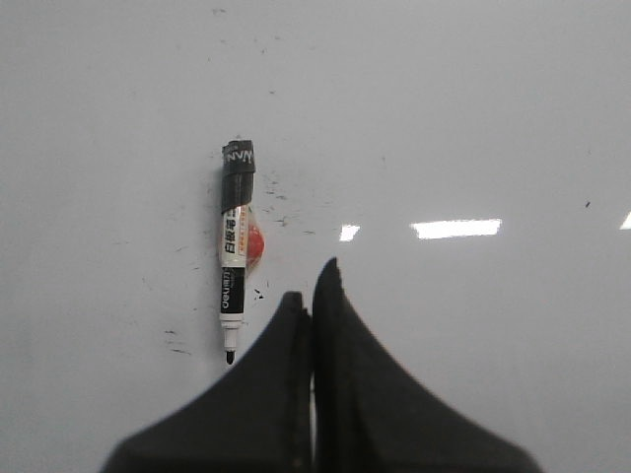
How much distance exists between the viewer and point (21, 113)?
33.2 centimetres

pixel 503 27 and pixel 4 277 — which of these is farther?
pixel 503 27

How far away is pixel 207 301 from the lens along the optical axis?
1.061 ft

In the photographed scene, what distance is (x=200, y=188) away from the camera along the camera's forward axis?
0.330 metres

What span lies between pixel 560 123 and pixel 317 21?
18.3 centimetres

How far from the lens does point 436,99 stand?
13.31 inches

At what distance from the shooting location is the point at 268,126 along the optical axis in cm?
33.5

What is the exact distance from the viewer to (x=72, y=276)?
32.2 cm

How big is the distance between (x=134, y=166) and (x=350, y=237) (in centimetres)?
15.5

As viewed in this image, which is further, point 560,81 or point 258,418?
point 560,81

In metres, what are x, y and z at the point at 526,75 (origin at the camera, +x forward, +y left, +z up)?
(0.341, -0.147, 0.097)

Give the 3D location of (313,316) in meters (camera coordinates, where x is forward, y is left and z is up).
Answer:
(0.114, 0.001, -0.024)

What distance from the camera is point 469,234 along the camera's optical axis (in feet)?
1.080

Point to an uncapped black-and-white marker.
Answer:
[236, 257]

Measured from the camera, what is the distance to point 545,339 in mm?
321

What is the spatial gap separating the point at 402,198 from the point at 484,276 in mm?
75

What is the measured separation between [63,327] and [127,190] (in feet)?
0.322

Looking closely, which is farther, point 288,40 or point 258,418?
point 288,40

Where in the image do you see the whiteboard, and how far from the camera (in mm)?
(472, 118), 337 mm
